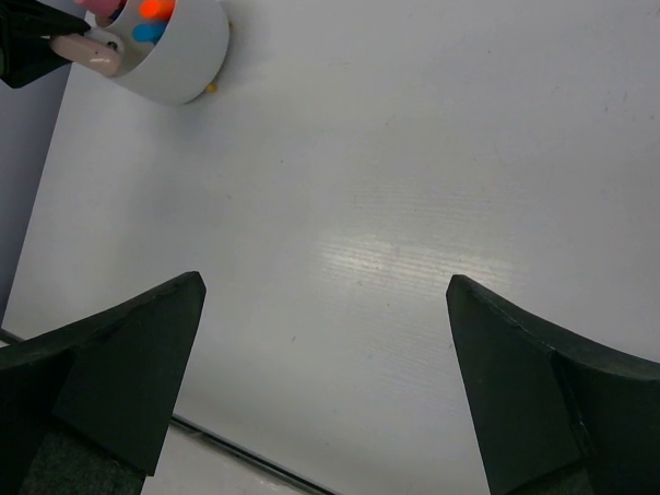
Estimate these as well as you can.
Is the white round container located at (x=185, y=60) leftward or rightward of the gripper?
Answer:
left
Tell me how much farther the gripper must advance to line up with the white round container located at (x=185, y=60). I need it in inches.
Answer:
13.9
